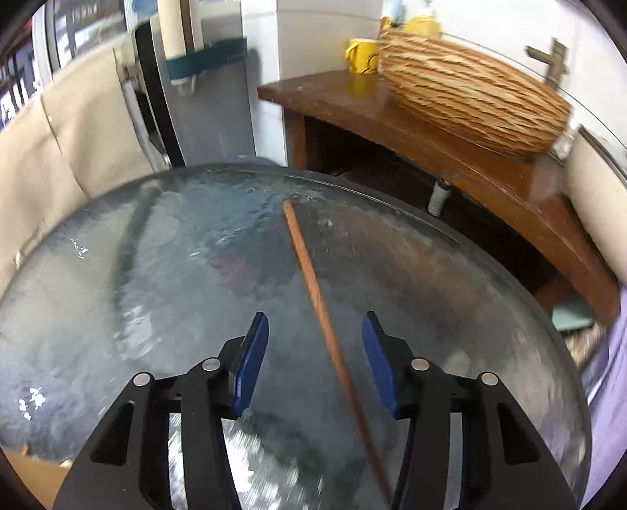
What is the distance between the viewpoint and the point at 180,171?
0.840 ft

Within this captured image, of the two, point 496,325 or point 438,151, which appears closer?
point 496,325

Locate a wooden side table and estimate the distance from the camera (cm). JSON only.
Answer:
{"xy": [454, 144], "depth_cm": 29.4}

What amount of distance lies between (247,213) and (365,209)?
4.10 inches

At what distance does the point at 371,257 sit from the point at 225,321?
11.4 cm

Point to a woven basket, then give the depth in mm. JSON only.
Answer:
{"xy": [470, 92], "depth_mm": 213}

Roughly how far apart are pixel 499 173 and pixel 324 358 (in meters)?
0.336

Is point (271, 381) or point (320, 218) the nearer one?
point (271, 381)

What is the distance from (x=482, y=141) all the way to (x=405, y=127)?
12.2cm

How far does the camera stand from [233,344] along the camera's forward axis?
9.1 centimetres

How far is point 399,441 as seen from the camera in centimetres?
10.5

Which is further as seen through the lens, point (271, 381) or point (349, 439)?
point (271, 381)

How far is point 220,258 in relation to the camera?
0.594 ft

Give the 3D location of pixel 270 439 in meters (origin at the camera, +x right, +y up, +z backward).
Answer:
(-0.024, -0.103, -0.108)

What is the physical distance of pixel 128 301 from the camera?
156 mm

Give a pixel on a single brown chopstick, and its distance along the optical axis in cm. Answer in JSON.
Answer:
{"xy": [311, 272], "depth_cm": 17.4}

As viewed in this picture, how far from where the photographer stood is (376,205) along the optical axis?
0.701ft

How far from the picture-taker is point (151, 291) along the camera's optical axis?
0.533ft

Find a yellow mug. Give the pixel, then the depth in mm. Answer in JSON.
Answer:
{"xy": [365, 56], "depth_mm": 494}

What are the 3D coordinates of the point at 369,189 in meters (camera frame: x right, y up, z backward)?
(0.053, 0.062, -0.225)

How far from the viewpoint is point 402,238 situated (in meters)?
0.192
